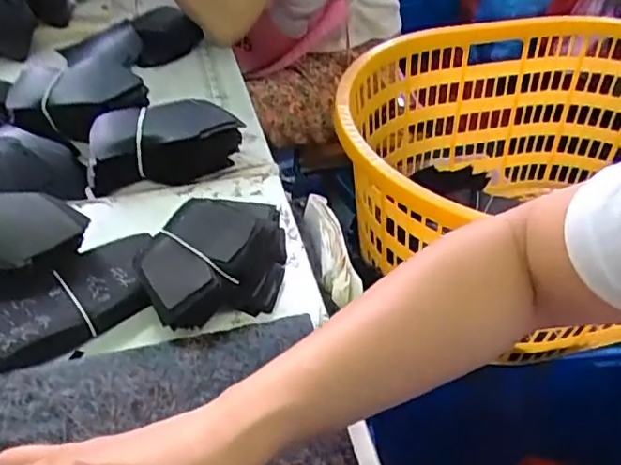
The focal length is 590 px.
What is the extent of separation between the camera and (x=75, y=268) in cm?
47.1

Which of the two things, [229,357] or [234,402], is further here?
[229,357]

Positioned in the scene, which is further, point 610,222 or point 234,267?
point 234,267

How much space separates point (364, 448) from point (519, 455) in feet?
2.182

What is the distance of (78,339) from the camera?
16.71 inches

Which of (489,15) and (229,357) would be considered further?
(489,15)

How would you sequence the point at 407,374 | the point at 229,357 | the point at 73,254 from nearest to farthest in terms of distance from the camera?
1. the point at 407,374
2. the point at 229,357
3. the point at 73,254

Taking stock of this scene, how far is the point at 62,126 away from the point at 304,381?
0.484 m

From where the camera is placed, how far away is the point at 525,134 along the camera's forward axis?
1.004 m

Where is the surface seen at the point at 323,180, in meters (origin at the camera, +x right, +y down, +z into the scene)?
(0.033, -0.135, 1.532)

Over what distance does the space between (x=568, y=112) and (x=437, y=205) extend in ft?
1.806

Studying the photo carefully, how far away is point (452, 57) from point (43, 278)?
69.8 cm

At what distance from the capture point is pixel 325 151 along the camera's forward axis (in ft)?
3.598

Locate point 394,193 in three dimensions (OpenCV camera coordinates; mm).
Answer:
(89, -41, 624)

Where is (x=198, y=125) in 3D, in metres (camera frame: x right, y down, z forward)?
(-0.112, -0.108, 0.592)

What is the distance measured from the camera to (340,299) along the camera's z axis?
1.509 feet

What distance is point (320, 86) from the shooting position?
1.017 meters

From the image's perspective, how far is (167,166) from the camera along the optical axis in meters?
0.594

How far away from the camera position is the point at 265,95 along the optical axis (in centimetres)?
94.8

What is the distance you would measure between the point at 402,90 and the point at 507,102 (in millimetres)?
178

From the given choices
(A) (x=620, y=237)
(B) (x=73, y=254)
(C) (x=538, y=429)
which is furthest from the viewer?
(C) (x=538, y=429)

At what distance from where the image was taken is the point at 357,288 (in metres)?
0.469

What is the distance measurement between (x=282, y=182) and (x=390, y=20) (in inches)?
21.77
